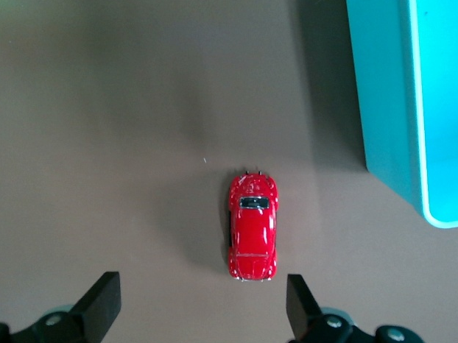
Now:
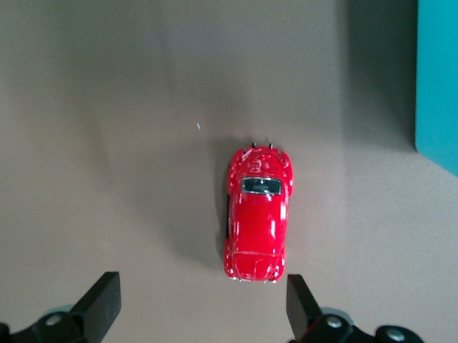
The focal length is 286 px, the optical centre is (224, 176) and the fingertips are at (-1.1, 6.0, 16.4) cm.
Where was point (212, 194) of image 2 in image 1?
[217, 212]
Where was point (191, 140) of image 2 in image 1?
[199, 171]
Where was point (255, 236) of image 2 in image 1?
[252, 242]
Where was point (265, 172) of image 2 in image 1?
[256, 192]
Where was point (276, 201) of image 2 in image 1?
[266, 214]
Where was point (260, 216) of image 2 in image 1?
[255, 226]
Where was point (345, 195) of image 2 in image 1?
[319, 207]
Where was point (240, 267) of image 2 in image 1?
[241, 268]
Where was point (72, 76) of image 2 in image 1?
[107, 126]
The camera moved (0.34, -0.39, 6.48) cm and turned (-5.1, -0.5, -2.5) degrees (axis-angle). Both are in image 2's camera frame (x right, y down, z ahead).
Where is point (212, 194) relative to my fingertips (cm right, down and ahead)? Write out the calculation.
Same point in image 1: (217, 212)
Lens distortion: small
Without the rotation = (217, 212) rotated by (5.1, 0.5, 2.5) degrees = (219, 186)
Parallax in y = 186 - 194 = -8 px, too small to triangulate
Depth by eye ≈ 22.1 cm
Right of the camera = (x - centre x) · depth / focal length = (212 - 224) · 22.1 / 286 = -0.9 cm
Down from the camera = (y - centre y) · depth / focal length = (194 - 176) · 22.1 / 286 = 1.4 cm
From the fingertips = (right, down, depth) - fingertips = (-0.9, 1.4, 22.1) - (-1.1, 6.0, 16.4) = (0.2, -4.6, 5.7) cm
Between the fingers? no
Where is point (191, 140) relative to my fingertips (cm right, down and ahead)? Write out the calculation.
Same point in image 1: (199, 171)
Lens distortion: small
Without the rotation = (199, 171) rotated by (5.1, 0.5, 2.5) degrees = (202, 144)
Parallax in x = 202 - 191 = 11 px
Pixels from centre = 202 - 224 = -22 px
Depth = (focal length · move right - pixels from centre · move ahead) / parallax = (286 · 0.34 - (-22) · 6.48) / 11 = (97.24 - (-142.56)) / 11 = 239.8 / 11 = 21.8 cm
Right of the camera = (x - centre x) · depth / focal length = (191 - 224) · 21.8 / 286 = -2.5 cm
Down from the camera = (y - centre y) · depth / focal length = (140 - 176) · 21.8 / 286 = -2.7 cm
From the fingertips = (right, down, depth) - fingertips = (-2.5, -2.7, 21.8) - (-1.1, 6.0, 16.4) = (-1.4, -8.7, 5.4) cm
Between the fingers? no
